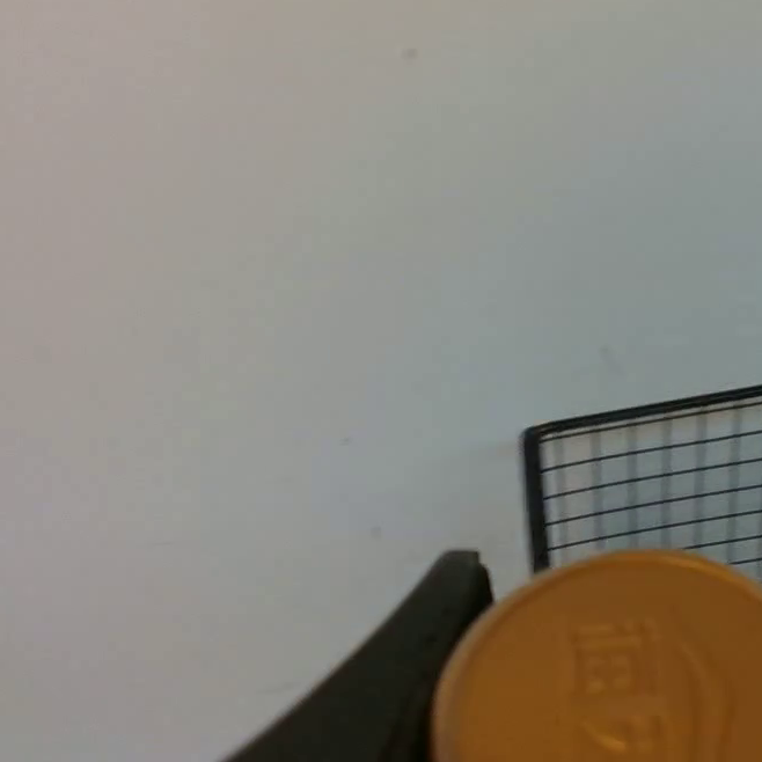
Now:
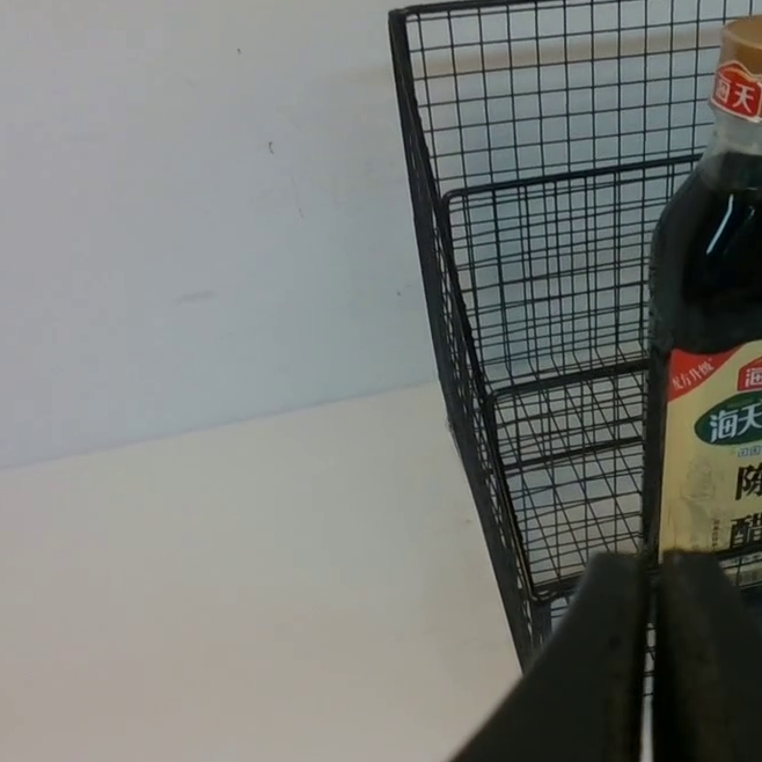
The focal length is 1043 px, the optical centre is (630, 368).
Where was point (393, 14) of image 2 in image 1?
[529, 432]
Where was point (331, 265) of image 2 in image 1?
hidden
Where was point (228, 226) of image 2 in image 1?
[330, 648]
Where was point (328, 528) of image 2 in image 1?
out of view
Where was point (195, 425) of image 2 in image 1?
out of view
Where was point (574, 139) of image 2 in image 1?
[741, 538]
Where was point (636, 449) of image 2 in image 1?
out of view
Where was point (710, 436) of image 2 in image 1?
out of view
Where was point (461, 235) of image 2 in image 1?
hidden
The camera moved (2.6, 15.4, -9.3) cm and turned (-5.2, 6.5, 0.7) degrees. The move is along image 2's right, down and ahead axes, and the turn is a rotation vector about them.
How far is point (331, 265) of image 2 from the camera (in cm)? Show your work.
In image 1: hidden, so can't triangulate
Estimated depth ≈ 56.7 cm
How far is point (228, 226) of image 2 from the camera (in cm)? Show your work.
In image 1: (330, 648)
Lens distortion: small
Without the rotation = (330, 648) rotated by (5.2, -6.5, -0.7) degrees = (208, 562)
Disparity in y = 562 - 226 = 336 px
Pixels from centre = 562 - 368 = 194 px
Depth = (focal length * move down - pixels from centre * move ahead) / disparity = (1043 * 15.4 - 194 * (-9.3)) / 336 = (16062.2 - (-1804.2)) / 336 = 17866.4 / 336 = 53.2 cm
